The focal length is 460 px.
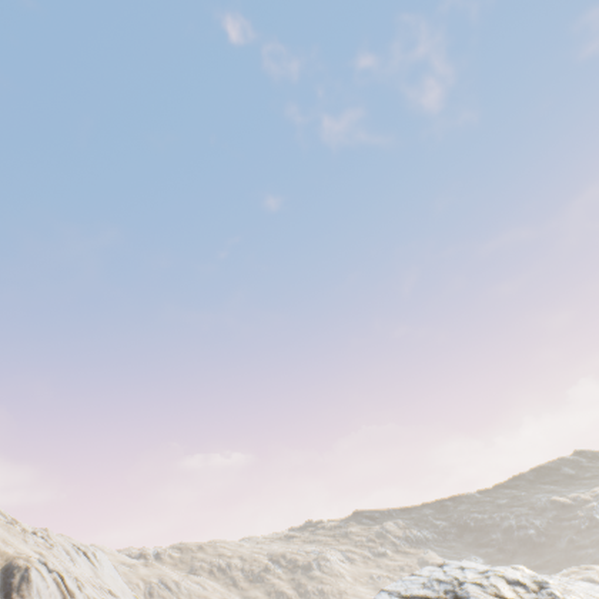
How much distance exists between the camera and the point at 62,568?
4036 centimetres

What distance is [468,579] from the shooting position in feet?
77.4

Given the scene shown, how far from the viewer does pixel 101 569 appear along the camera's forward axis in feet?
221

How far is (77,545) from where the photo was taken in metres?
70.5

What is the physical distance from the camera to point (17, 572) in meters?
34.4

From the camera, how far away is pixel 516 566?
2482 centimetres

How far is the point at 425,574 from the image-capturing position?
25699 mm

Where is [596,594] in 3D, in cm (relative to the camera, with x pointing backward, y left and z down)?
(-2522, -1668, 1652)

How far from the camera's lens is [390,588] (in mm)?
23866

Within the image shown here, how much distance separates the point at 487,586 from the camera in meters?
21.9
